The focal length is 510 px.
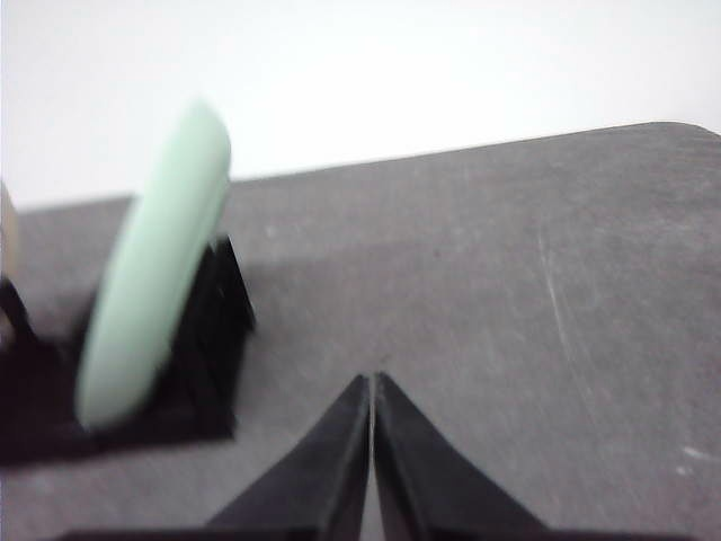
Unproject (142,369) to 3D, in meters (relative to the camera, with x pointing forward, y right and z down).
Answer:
(0.269, -0.120, 0.053)

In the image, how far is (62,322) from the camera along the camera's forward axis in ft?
1.395

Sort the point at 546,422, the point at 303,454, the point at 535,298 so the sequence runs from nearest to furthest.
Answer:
the point at 303,454
the point at 546,422
the point at 535,298

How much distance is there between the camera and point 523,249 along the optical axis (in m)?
0.434

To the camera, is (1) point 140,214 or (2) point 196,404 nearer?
(1) point 140,214

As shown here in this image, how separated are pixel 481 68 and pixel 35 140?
60.4cm

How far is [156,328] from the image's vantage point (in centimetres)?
26.2

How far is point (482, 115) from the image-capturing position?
688 mm

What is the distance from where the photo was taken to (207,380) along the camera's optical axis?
11.64 inches

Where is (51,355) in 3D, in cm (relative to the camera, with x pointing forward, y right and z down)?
(37.5, -23.4, 6.3)

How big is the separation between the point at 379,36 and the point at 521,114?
213 mm

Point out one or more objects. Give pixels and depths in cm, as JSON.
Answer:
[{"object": "pale green plate", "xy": [152, 283], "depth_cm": 24.5}]

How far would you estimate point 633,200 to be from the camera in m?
0.490

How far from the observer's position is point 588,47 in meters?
0.645

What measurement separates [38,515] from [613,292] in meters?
0.380

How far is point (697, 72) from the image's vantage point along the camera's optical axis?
0.657 m

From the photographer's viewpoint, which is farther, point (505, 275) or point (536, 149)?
point (536, 149)

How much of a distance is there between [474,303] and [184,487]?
0.733ft
